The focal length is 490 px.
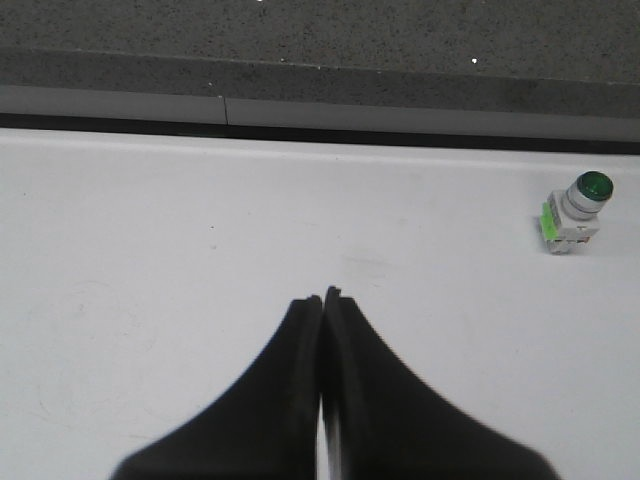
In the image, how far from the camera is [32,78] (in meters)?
0.40

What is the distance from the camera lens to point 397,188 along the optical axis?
1.475 feet

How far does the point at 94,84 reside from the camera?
0.40 meters

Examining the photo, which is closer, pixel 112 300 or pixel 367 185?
pixel 112 300

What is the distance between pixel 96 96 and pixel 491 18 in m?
0.35

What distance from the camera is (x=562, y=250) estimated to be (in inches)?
16.37

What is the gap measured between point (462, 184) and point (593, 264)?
0.420ft

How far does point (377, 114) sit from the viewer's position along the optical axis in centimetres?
44.4

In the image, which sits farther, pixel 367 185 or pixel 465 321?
pixel 367 185

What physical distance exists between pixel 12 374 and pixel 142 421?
0.322 ft

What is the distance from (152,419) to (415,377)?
302 mm

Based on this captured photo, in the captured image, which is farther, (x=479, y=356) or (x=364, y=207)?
(x=364, y=207)

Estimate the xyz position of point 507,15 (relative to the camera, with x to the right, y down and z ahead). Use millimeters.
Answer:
(165, -179, 438)

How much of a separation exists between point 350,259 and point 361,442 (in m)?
0.34

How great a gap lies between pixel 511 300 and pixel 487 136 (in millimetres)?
170

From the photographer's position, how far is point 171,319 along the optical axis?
370 mm

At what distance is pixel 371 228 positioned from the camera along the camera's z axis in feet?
1.39

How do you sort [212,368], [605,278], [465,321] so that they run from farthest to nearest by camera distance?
[605,278] > [465,321] > [212,368]

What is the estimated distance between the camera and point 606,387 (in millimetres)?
364

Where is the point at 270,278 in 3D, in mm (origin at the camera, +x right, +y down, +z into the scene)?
(-40, 49, 393)

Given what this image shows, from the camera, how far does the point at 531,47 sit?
41.7 centimetres

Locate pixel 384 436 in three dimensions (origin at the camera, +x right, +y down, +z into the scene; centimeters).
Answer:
(0.8, 2.8, 6.2)

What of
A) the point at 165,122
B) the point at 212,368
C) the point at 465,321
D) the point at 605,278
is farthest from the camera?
the point at 165,122
